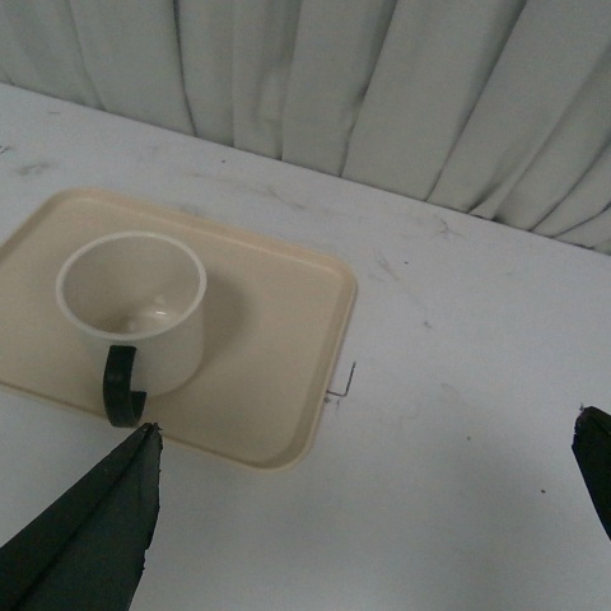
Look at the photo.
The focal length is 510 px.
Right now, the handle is 23 centimetres from the gripper tips.
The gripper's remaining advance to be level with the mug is 28 centimetres.
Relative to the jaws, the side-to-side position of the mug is 15 centimetres left.
